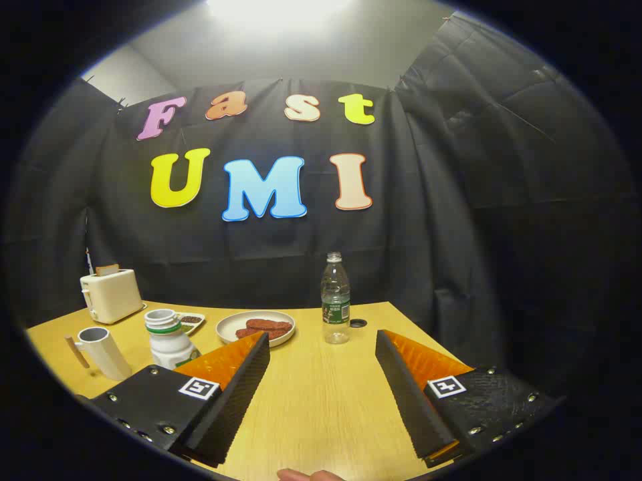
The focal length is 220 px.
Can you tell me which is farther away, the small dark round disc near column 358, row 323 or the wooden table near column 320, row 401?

The small dark round disc.

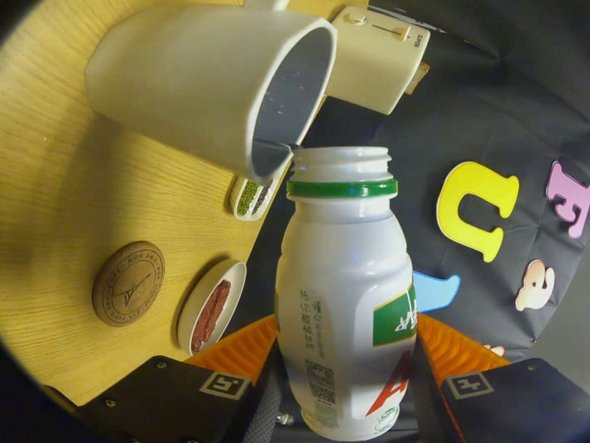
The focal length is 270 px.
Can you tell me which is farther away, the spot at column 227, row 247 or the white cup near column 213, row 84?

The spot at column 227, row 247.

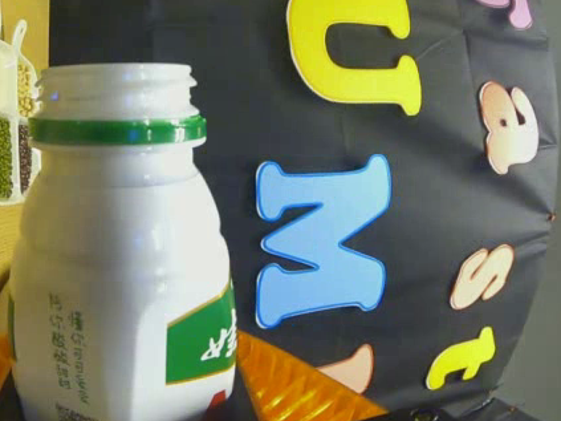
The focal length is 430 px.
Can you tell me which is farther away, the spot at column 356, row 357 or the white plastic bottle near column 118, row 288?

The spot at column 356, row 357.

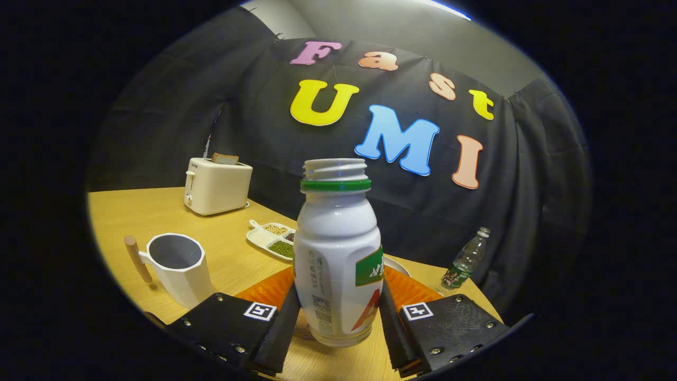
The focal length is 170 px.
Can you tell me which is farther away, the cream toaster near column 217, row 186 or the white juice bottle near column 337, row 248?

The cream toaster.

